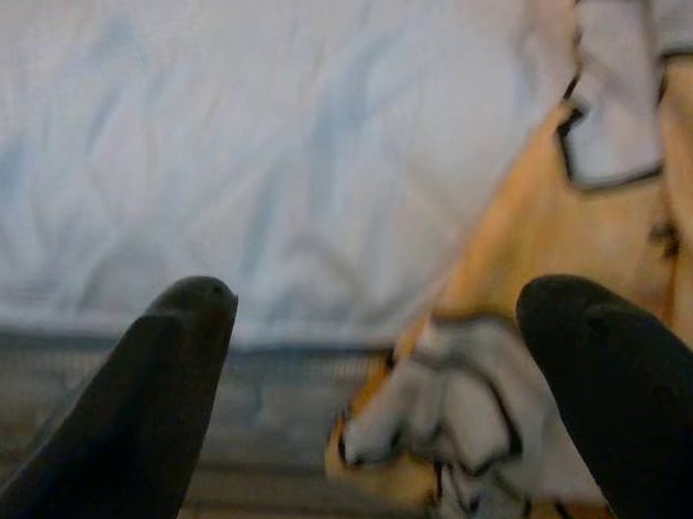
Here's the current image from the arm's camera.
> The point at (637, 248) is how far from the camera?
17.6 cm
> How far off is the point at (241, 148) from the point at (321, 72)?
7.2 cm
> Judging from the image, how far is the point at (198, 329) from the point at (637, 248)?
17.2 cm
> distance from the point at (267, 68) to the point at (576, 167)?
18.9 cm
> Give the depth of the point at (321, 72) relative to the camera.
26.9 cm
